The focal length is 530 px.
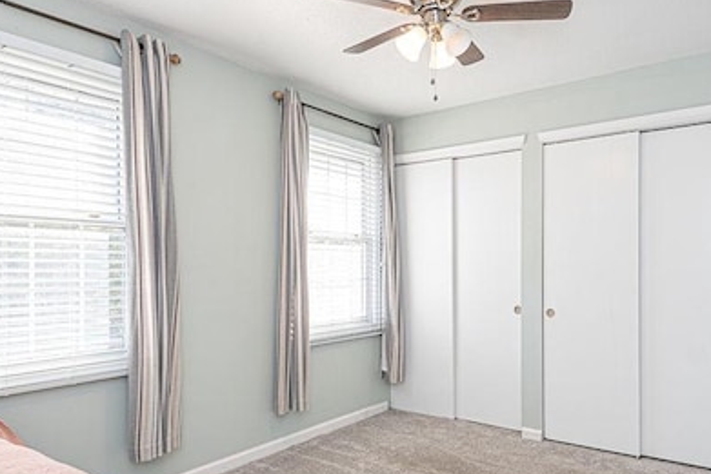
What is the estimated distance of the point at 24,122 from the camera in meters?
2.58

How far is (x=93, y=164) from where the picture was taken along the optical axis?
2799 mm

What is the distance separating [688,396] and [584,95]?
82.2 inches

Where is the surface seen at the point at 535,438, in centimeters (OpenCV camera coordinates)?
(130, 146, 361)

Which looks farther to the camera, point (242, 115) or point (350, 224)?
point (350, 224)

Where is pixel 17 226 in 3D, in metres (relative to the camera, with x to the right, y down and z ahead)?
(-1.48, -0.04, 2.54)

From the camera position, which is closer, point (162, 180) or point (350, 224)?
point (162, 180)

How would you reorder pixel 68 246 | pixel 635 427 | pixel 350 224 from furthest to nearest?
pixel 350 224 > pixel 635 427 > pixel 68 246

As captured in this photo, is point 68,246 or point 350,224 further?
point 350,224

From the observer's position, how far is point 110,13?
289 cm

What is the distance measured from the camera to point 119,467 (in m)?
2.75

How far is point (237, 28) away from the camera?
9.82ft

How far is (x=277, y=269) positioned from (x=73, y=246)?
1.23 metres

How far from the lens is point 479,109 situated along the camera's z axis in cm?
411

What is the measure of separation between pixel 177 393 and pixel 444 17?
2.31 metres

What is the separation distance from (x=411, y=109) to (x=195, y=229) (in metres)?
2.07

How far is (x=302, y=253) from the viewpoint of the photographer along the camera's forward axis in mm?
3665

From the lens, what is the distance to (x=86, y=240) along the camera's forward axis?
277 centimetres

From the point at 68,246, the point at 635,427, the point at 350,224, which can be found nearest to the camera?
the point at 68,246

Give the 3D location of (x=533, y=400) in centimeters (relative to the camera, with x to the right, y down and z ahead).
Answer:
(131, 120, 367)

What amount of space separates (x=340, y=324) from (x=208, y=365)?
1.23 meters

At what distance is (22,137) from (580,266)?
3225 mm

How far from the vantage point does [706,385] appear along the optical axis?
9.74 feet
